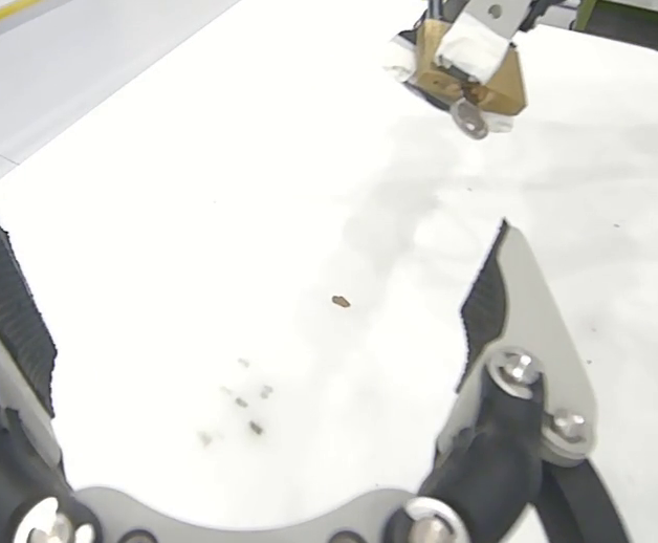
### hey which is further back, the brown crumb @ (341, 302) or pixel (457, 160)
Pixel (457, 160) sits farther back.

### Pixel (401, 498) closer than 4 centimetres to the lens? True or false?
False

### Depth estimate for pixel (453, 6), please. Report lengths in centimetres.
I'd estimate 20.7 centimetres.

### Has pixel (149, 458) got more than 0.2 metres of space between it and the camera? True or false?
True

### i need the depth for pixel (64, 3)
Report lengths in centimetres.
About 195.7 centimetres from the camera.

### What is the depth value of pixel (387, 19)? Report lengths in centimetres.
Approximately 70.0 centimetres.

